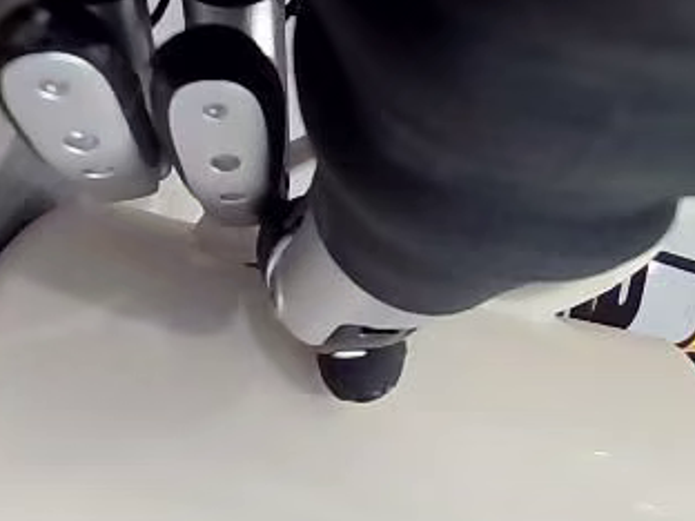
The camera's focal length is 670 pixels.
From the camera, how far is point x=593, y=183? A rough figure will do.
Answer:
7 cm
So how far away from us is point x=134, y=279 in this picture? A rough figure will do.
Answer:
14 cm
Depth of point x=326, y=343 from the viewer? A rough figure will do.
Answer:
11 cm
Give an estimate of the distance between point x=134, y=279 and point x=333, y=446. A rough figure will do.
Answer:
5 cm
How far from the camera would you say point x=333, y=446 is? A rough figure will do.
Answer:
12 cm
How far apart are point x=237, y=441 and point x=36, y=30 in real space, point to point? A rough figure will do.
Answer:
8 cm
Checking: how far is point x=30, y=497 from my camera right now? A rough figure will do.
Answer:
12 cm
